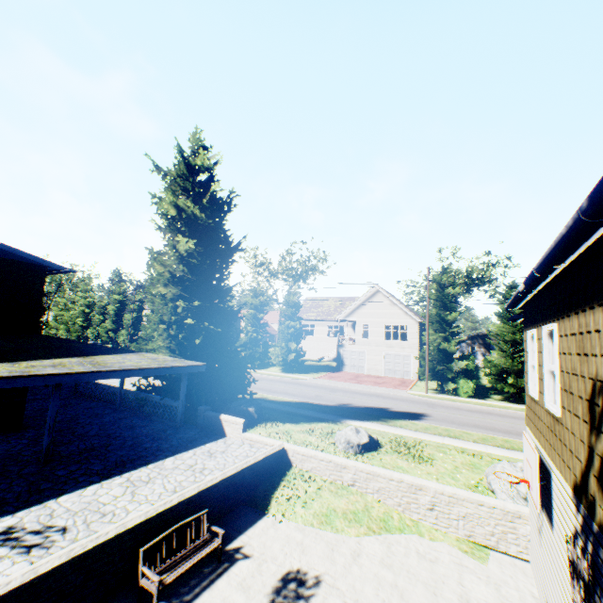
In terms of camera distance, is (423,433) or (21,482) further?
(423,433)

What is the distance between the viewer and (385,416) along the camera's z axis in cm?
1822

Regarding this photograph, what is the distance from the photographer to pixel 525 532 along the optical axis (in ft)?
26.4

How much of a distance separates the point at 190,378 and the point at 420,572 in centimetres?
1299

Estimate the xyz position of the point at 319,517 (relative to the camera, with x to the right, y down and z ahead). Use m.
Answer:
(0.56, 6.58, 9.17)

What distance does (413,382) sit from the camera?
33.2 m

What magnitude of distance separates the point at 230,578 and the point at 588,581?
667 cm

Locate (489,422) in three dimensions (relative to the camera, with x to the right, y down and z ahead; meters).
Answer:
(11.74, 7.56, 18.83)

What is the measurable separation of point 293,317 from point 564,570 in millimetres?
33198

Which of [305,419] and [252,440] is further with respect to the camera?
[305,419]

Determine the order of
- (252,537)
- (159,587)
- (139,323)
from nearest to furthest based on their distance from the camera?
(159,587)
(252,537)
(139,323)

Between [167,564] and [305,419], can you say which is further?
[305,419]

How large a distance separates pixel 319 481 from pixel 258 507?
2.27 m

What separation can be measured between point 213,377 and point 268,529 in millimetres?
9309

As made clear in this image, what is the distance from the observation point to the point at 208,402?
1772cm

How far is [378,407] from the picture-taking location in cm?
2120

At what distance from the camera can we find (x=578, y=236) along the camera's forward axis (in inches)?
122

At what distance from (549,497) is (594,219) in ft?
19.6

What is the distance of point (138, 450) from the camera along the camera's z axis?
36.7 ft

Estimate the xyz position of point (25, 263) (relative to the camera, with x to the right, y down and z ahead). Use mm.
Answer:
(-11733, -1625, 12836)

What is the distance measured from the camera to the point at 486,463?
12336 mm

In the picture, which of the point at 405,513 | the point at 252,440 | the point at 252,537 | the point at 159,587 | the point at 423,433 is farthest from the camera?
the point at 423,433

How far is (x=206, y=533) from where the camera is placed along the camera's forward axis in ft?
24.9
